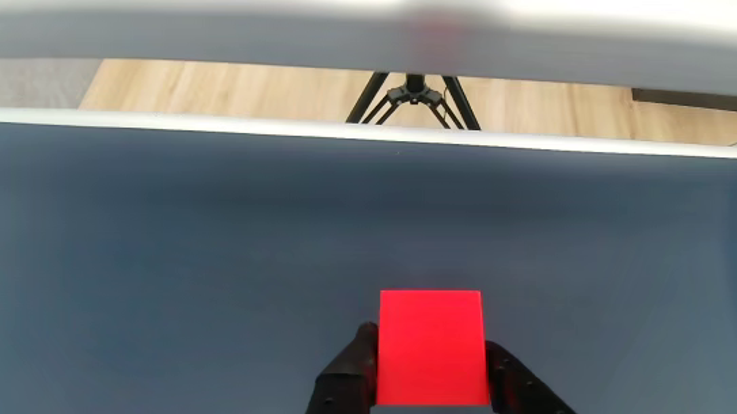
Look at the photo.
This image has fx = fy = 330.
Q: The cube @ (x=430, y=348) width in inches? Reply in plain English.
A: I'd estimate 1.5 inches.
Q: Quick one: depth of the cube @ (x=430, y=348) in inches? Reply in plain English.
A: I'd estimate 4.5 inches.
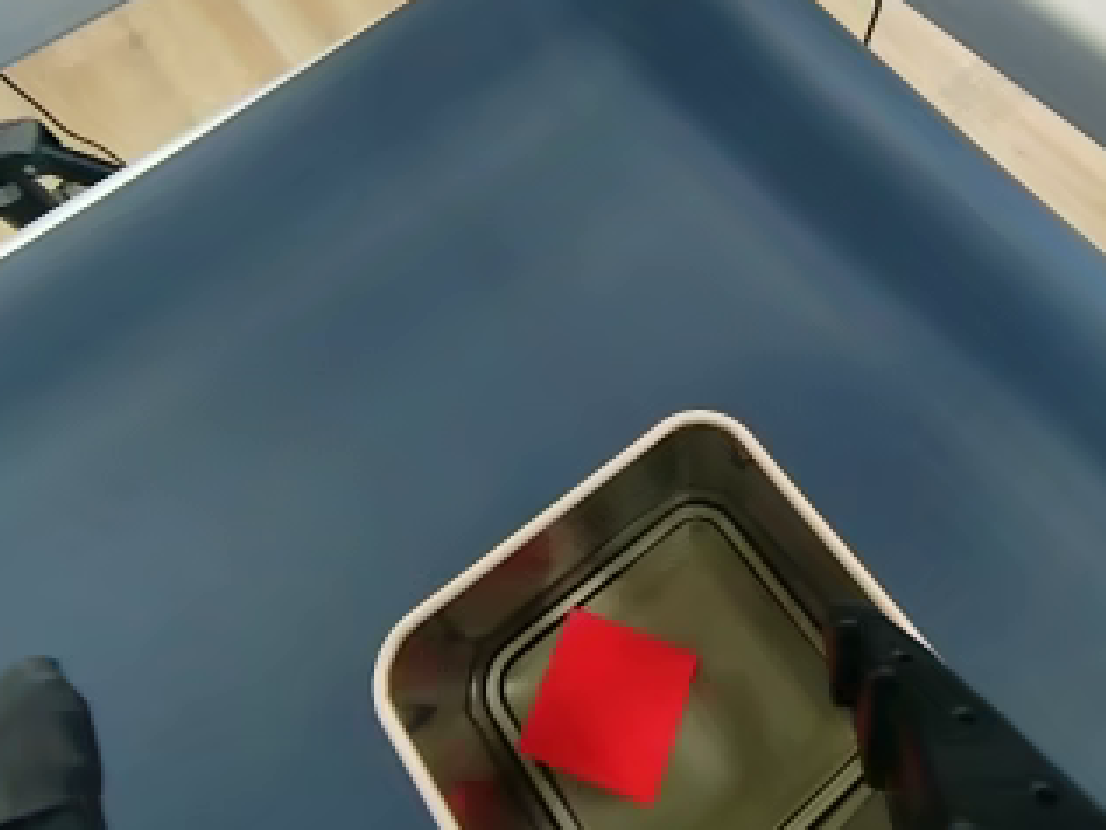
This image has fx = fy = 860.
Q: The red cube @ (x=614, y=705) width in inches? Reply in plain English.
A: I'd estimate 1.2 inches.
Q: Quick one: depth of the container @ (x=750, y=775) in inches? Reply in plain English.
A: I'd estimate 7.6 inches.
